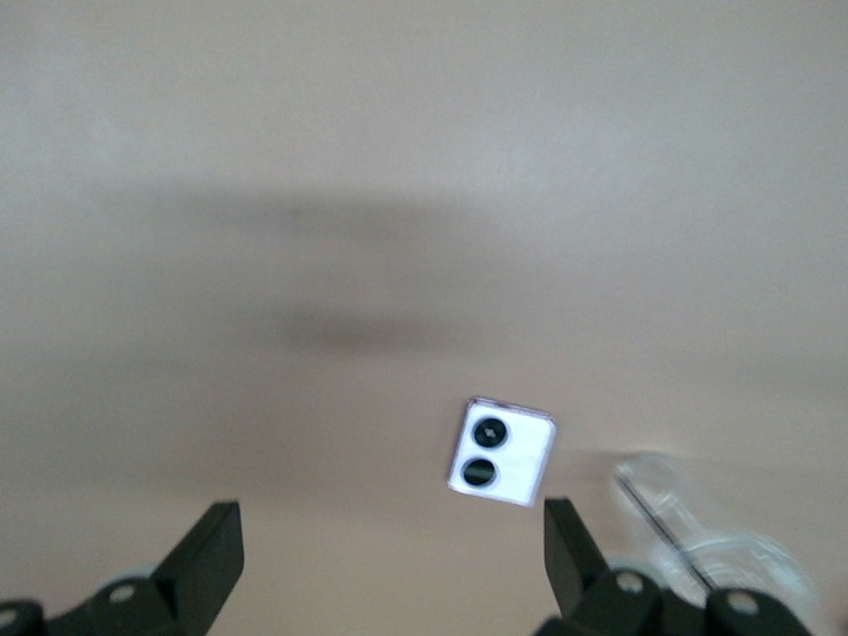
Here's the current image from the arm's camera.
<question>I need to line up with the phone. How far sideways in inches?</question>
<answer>right by 3.1 inches</answer>
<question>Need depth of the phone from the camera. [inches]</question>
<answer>around 17.6 inches</answer>
